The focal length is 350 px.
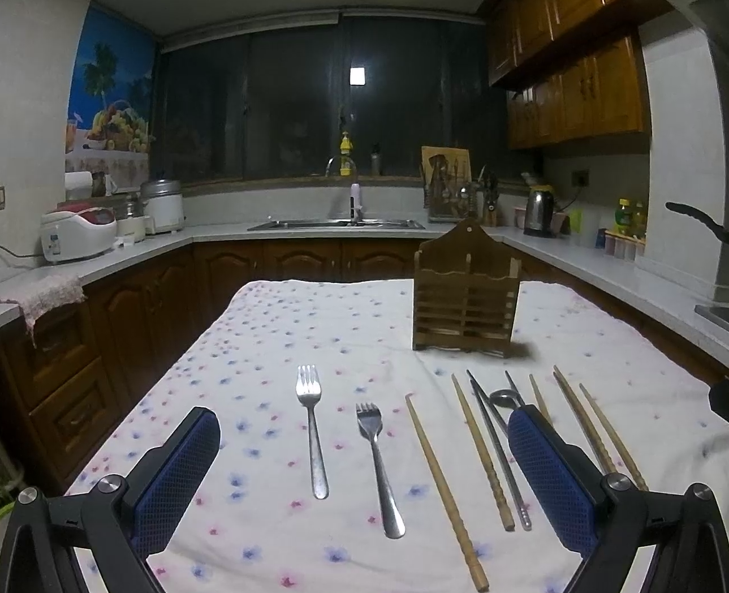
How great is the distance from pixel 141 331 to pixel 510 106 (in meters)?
2.31

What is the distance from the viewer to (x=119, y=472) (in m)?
0.23

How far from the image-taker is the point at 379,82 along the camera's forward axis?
1.93 meters

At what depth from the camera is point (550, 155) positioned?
6.200 feet

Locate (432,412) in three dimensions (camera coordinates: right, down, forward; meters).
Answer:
(0.072, 0.121, 0.349)

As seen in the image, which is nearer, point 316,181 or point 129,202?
point 129,202

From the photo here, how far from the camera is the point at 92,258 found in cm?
104.4

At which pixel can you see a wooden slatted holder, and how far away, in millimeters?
(465, 301), 463 millimeters

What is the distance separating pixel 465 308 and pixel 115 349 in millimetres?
1091

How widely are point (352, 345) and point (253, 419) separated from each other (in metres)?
0.21

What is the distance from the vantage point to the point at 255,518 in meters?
0.21

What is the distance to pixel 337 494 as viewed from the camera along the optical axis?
0.24 m

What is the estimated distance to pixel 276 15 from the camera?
1706mm

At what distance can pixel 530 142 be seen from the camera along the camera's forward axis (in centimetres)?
163.8

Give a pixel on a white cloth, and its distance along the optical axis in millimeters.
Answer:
(270, 329), 561 millimeters

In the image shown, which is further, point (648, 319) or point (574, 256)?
point (574, 256)

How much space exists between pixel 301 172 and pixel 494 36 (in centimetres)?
152.5

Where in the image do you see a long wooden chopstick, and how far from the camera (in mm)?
[445,493], 241 mm

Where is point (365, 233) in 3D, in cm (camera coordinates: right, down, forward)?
(0.5, -26.4, 146.1)

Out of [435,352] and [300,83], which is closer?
[435,352]
